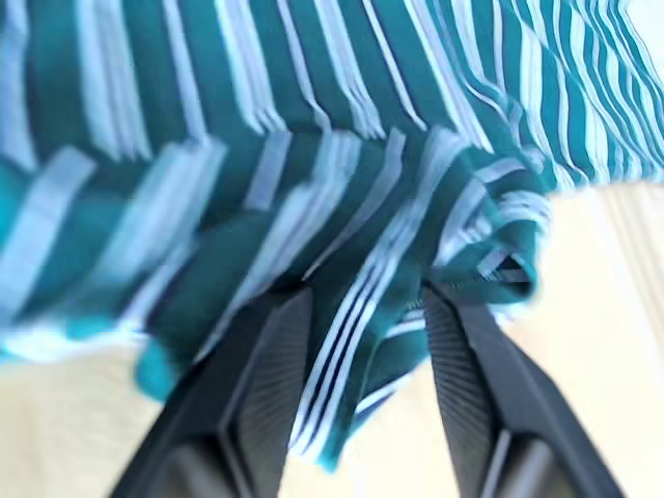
pixel (134, 219) distance from lens (centimeters) = 9
depth reading for pixel (332, 38) (centimeters) = 12
camera range to pixel (182, 218) (centimeters) = 10
pixel (140, 138) camera depth (centimeters) = 10
pixel (81, 223) distance from viewpoint (centimeters) = 9
depth of pixel (28, 61) (centimeters) = 9
pixel (23, 202) depth (centimeters) = 8
